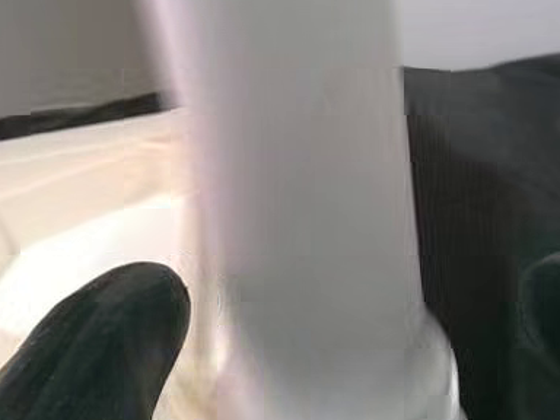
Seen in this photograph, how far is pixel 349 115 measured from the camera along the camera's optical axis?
0.078m

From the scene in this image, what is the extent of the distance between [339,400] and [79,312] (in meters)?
0.051

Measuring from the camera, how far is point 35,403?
63mm

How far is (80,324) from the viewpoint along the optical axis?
0.074 meters

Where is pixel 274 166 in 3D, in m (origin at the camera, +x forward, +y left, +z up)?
(0.079, 0.001, 0.006)

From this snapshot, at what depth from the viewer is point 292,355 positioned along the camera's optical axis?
105 mm

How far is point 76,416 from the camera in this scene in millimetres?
65

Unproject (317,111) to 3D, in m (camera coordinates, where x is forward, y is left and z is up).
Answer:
(0.077, -0.005, 0.013)

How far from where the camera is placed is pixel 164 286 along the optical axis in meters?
0.093

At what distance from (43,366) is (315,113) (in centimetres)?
4.5

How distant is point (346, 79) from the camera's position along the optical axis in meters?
0.076

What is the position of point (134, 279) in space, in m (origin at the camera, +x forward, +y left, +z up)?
(0.089, 0.022, -0.010)

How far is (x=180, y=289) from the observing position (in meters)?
0.098

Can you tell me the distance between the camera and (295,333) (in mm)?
105
